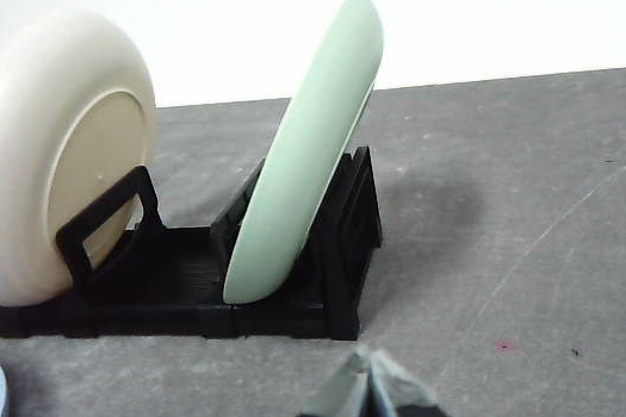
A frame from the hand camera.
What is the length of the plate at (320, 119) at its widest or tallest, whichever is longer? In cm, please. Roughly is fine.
Estimated 17 centimetres.
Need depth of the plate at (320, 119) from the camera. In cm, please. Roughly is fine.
Roughly 24 centimetres from the viewpoint.
